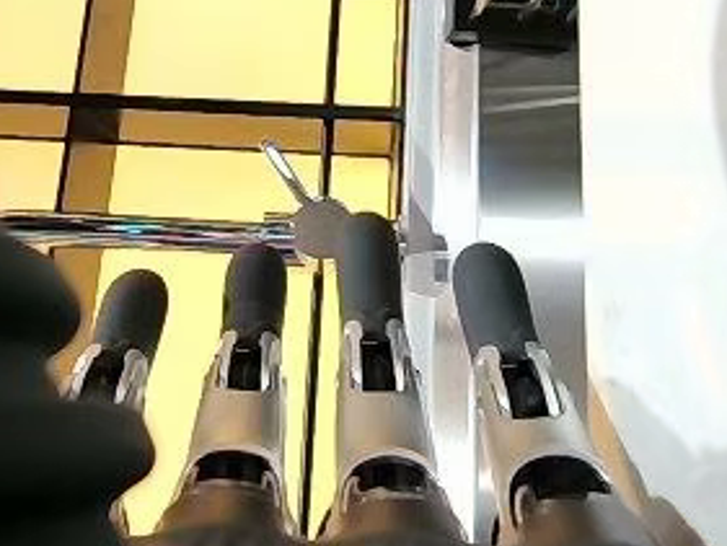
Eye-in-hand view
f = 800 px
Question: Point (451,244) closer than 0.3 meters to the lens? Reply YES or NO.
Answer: NO

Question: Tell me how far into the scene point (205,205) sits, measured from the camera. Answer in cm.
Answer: Approx. 79.4 centimeters

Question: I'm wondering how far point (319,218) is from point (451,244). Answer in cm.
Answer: Approx. 9.8 centimeters

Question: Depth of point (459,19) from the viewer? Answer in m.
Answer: Approx. 0.581 meters

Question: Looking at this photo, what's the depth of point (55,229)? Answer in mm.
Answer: Approx. 640 millimeters

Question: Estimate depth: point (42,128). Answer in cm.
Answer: Approx. 78.2 centimeters

